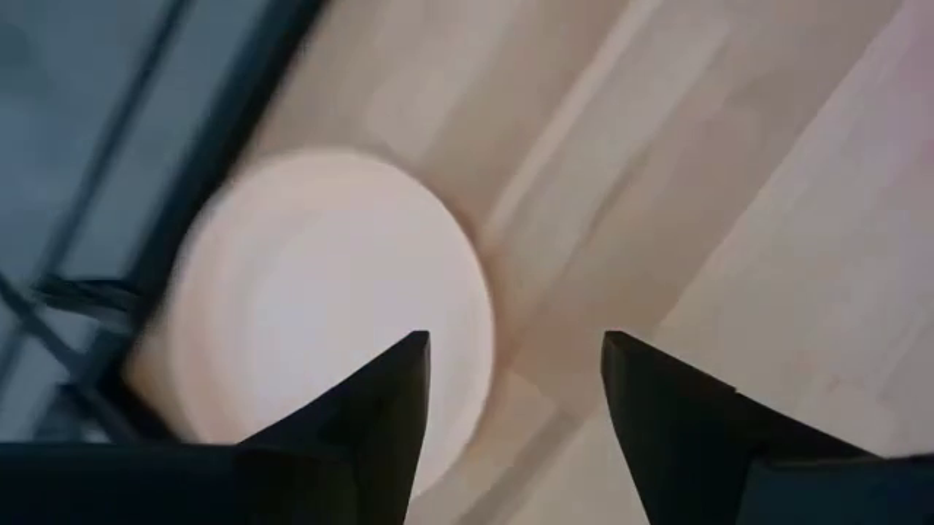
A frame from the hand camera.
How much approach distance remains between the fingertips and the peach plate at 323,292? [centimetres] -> 14.9 cm.
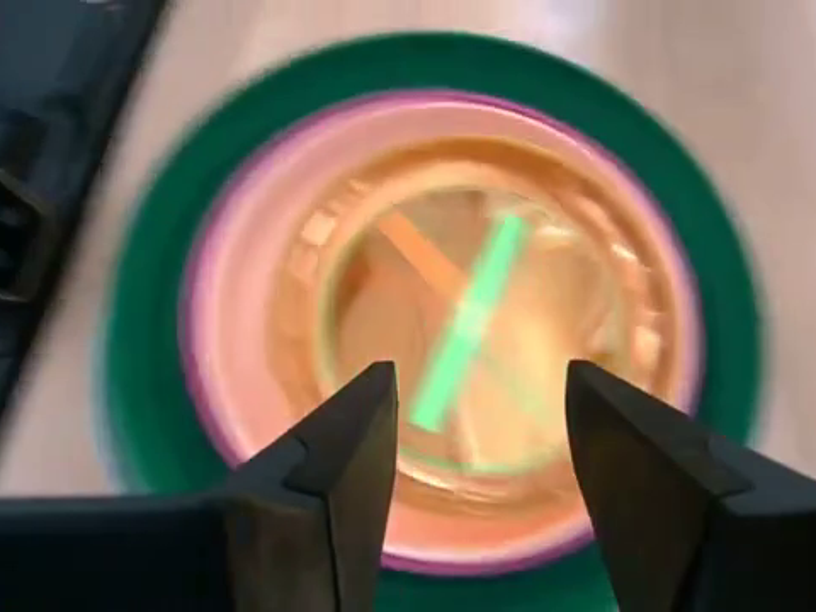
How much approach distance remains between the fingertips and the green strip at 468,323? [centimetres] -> 9.9 cm.
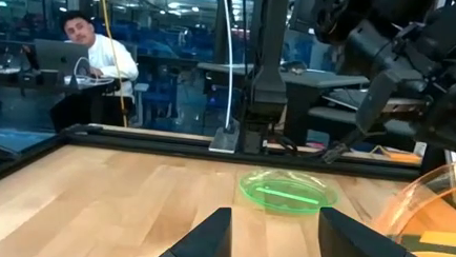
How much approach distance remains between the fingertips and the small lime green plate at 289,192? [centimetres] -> 40.6 cm.
